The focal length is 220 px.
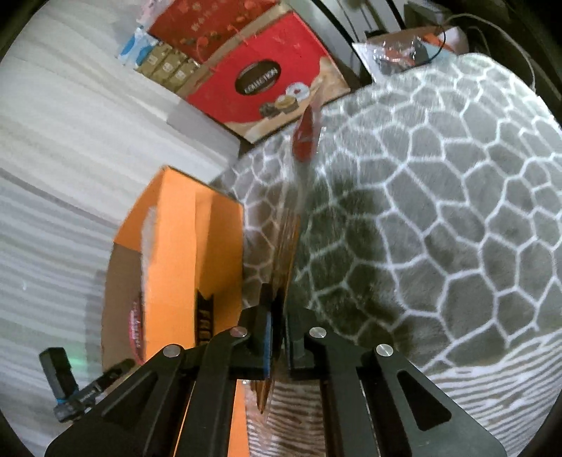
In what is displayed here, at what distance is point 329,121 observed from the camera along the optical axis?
18.2cm

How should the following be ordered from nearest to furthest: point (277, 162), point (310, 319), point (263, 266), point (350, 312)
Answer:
1. point (310, 319)
2. point (350, 312)
3. point (263, 266)
4. point (277, 162)

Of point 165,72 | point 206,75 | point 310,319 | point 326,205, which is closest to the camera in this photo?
point 310,319

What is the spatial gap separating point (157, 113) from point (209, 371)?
650 millimetres

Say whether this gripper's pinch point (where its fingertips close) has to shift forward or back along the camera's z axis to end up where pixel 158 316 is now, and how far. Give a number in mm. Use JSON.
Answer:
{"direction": "back", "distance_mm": 22}

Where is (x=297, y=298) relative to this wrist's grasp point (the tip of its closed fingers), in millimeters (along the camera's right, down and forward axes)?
(15, 11, 23)

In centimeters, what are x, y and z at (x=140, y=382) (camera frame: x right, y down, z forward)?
(-4.4, 4.9, 4.7)

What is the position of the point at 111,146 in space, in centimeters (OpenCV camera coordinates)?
(-35.0, -18.6, 33.3)

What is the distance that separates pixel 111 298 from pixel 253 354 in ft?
1.080

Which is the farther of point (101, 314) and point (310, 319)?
point (101, 314)

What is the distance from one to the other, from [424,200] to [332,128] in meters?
0.108

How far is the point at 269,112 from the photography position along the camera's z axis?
497mm

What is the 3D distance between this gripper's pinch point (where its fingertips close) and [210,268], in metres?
0.060

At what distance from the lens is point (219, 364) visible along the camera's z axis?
0.060 m

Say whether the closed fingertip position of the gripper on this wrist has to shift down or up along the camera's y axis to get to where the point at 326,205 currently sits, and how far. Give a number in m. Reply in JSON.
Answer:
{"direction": "up", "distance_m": 0.058}

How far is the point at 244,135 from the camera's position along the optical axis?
0.570 meters

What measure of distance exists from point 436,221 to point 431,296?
4.5cm

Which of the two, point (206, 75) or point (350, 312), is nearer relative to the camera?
point (350, 312)

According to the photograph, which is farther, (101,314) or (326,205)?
(101,314)

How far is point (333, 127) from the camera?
0.177m

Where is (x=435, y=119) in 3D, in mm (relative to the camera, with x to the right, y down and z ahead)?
(123, -88, 116)

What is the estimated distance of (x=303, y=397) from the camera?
0.391 ft

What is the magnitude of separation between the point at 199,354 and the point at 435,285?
0.124 m

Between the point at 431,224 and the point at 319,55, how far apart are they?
1.460 ft

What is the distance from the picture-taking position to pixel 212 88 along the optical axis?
16.06 inches

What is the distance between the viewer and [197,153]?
0.484m

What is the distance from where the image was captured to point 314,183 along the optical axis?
17.4cm
